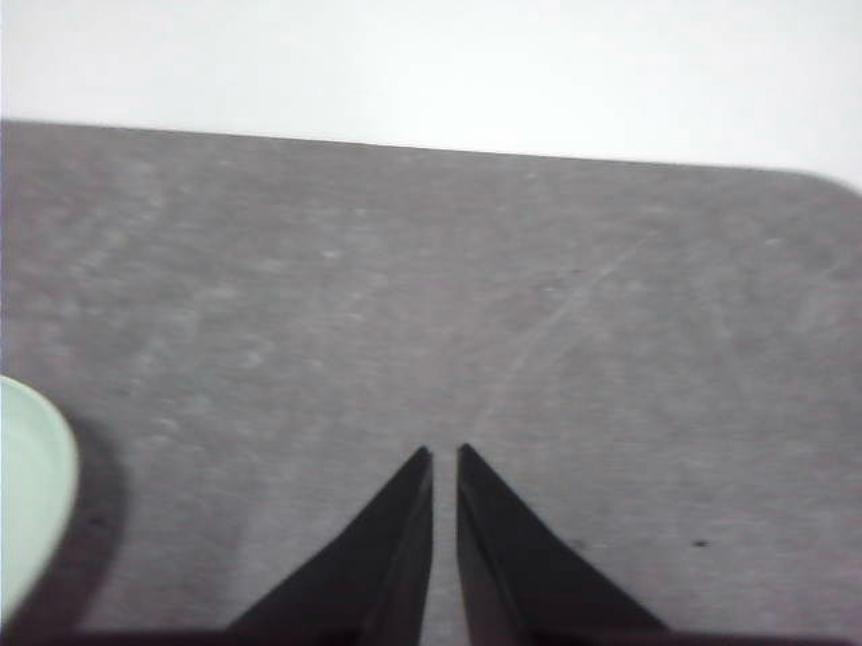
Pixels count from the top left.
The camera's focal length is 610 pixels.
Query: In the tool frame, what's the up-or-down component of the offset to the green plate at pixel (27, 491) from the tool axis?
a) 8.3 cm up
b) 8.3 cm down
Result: b
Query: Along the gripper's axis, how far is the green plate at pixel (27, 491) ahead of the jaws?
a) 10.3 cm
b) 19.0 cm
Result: a
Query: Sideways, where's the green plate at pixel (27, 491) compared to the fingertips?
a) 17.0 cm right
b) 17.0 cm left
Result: b
